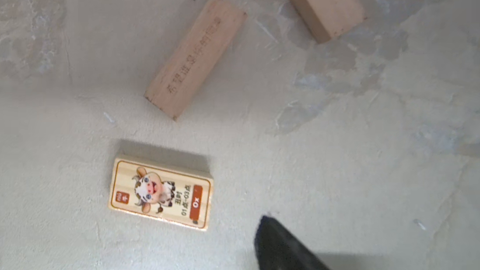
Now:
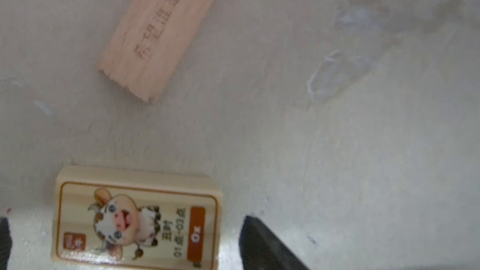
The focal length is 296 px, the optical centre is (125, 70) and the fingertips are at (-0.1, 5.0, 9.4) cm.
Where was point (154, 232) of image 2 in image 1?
[170, 198]
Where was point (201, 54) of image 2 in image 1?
[208, 94]
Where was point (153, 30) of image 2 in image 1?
[179, 77]
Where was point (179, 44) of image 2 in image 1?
[193, 87]
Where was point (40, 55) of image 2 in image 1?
[110, 85]
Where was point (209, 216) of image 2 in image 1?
[205, 192]
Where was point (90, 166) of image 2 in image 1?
[134, 155]
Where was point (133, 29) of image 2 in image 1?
[167, 75]
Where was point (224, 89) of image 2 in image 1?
[221, 118]
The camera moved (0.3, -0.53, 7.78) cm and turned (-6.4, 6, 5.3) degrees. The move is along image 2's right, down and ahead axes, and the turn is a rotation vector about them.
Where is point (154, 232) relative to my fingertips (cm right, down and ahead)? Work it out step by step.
Same point in image 1: (170, 198)
Lens distortion: small
Corrected for the turn = (170, 198) rotated by (6.4, -6, -5.3) degrees = (147, 156)
Disparity in y = 156 - 232 = -76 px
Pixels from centre = 156 - 70 = 86 px
Depth = (focal length * move down - pixels from centre * move ahead) / disparity = (296 * (-0.53) - 86 * 7.78) / (-76) = (-156.88 - 669.08) / (-76) = -825.96 / (-76) = 10.9 cm
Right of the camera ≈ 1.0 cm
Down from the camera ≈ 5.6 cm
From the fingertips = (right, down, depth) - fingertips = (1.0, 5.6, 10.9) - (-0.1, 5.0, 9.4) = (1.1, 0.6, 1.5) cm
Would closing now pinch that exact spot? maybe
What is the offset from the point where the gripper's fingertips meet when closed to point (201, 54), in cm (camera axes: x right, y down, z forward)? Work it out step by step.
Same point in image 1: (208, 94)
Lens distortion: small
Corrected for the turn = (208, 94) rotated by (6.4, -6, -5.3) degrees = (176, 55)
Disparity in x = 176 - 201 = -25 px
Pixels from centre = 176 - 125 = 51 px
Depth = (focal length * move right - pixels from centre * move ahead) / disparity = (296 * 0.3 - 51 * 7.78) / (-25) = (88.8 - 396.78) / (-25) = -307.98 / (-25) = 12.3 cm
Right of the camera = (x - centre x) * depth / focal length = (201 - 125) * 12.3 / 296 = 3.2 cm
Down from the camera = (y - centre y) * depth / focal length = (54 - 70) * 12.3 / 296 = -0.7 cm
From the fingertips = (right, down, depth) - fingertips = (3.2, -0.7, 12.3) - (-0.1, 5.0, 9.4) = (3.3, -5.7, 2.9) cm
Would closing now pinch that exact spot? no
